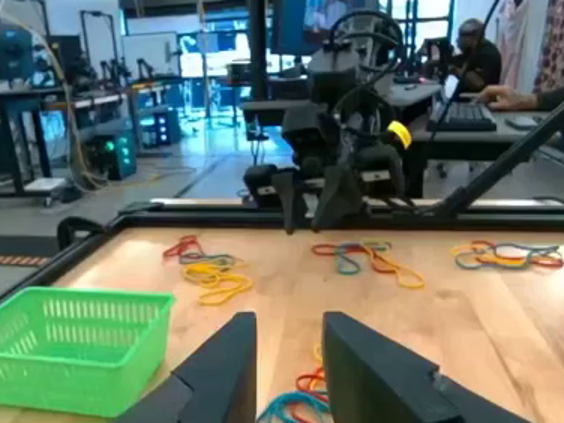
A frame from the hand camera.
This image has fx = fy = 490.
<question>How much should the claw move across and up or down to aim at the green basket at x=72, y=366 (cm)?</question>
<answer>Left 13.2 cm, down 13.0 cm</answer>
